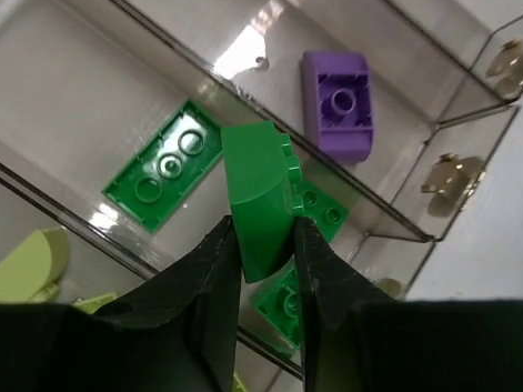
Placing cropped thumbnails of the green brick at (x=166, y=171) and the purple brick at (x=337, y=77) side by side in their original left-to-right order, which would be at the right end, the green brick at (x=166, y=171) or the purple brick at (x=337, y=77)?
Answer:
the purple brick
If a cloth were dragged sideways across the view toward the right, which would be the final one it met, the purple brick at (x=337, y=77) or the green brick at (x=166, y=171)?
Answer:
the purple brick
